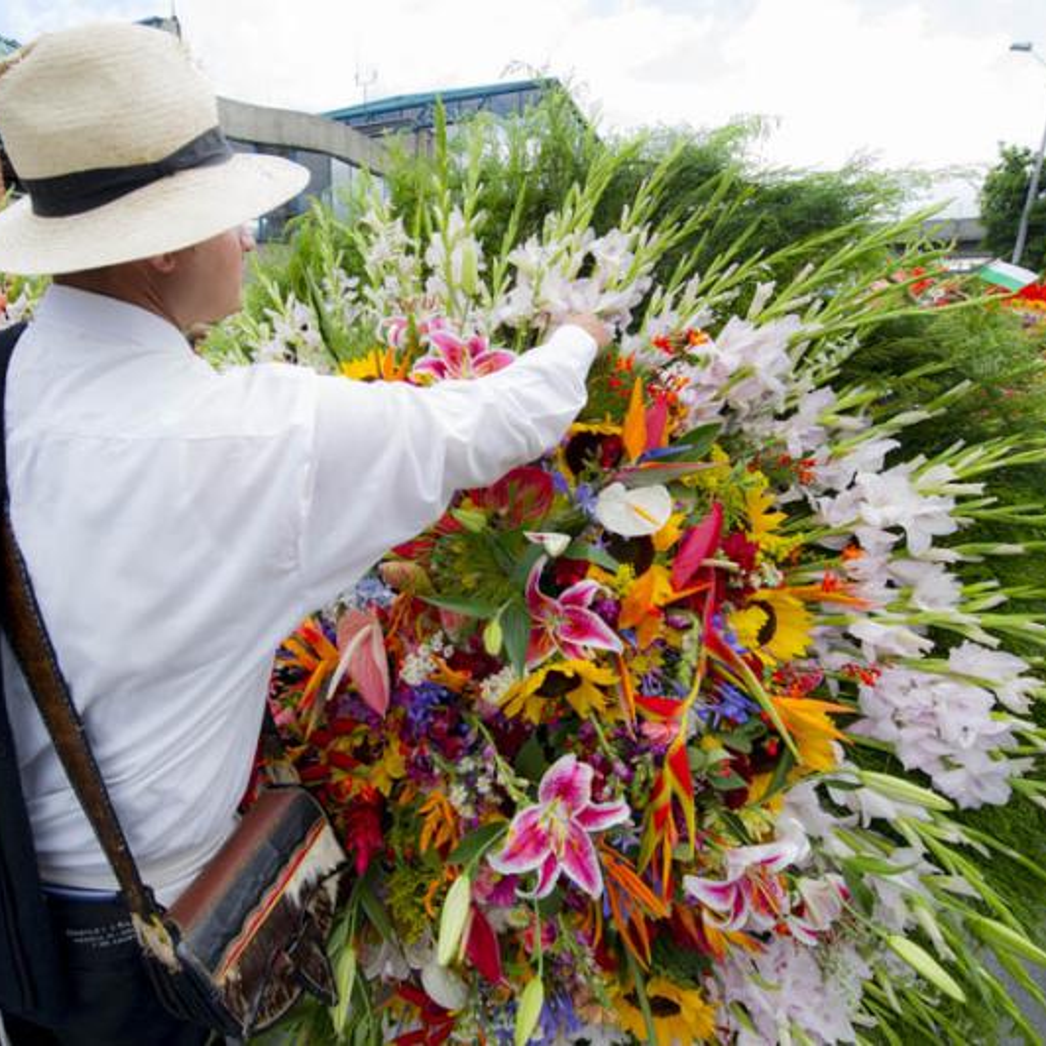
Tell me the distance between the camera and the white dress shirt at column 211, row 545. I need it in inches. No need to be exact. 35
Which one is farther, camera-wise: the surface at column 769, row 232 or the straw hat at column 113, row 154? surface at column 769, row 232
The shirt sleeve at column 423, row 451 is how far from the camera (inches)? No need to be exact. 35
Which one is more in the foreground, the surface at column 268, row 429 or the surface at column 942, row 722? surface at column 268, row 429
